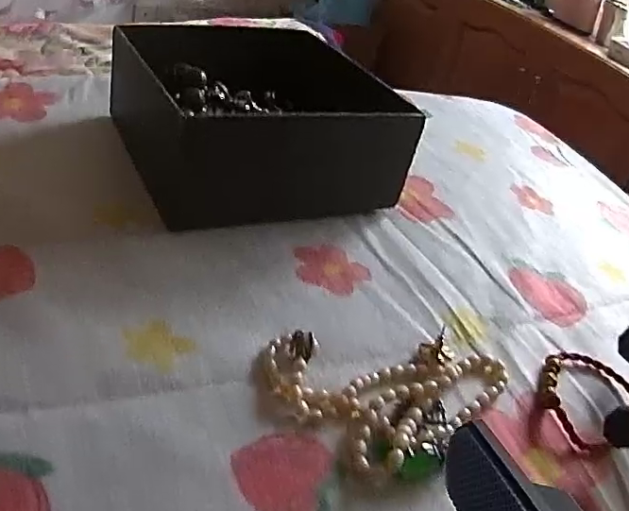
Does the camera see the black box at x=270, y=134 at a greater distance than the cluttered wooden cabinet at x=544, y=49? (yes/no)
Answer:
No.
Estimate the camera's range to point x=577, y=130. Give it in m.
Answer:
That's 1.400 metres.
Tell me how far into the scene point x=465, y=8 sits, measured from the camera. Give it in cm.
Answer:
The camera is 164.9 centimetres from point x=465, y=8.
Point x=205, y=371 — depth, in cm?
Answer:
That's 19.3 centimetres.
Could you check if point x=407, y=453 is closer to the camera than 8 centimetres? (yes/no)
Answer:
No.
